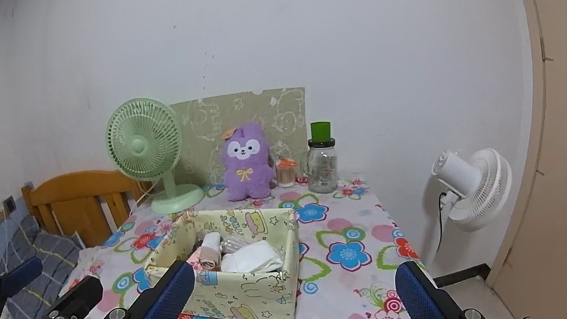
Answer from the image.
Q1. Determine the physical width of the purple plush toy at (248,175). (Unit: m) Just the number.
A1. 0.125

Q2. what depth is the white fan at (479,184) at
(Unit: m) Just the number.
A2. 0.589

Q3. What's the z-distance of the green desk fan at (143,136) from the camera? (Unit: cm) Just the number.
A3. 47.9

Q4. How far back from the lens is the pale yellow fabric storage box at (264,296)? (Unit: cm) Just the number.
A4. 26.8

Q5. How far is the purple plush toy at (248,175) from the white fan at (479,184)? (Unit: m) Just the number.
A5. 0.688

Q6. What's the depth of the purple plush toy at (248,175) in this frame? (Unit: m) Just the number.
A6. 0.630

